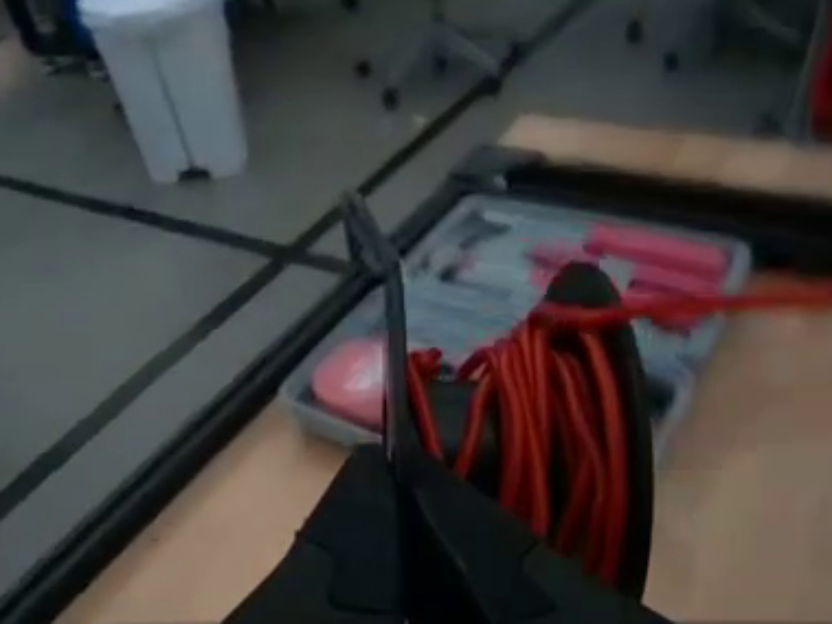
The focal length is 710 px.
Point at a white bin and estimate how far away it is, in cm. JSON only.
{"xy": [152, 16], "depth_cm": 210.0}
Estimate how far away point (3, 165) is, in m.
2.91
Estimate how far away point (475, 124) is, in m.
2.52
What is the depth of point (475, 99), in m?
2.69
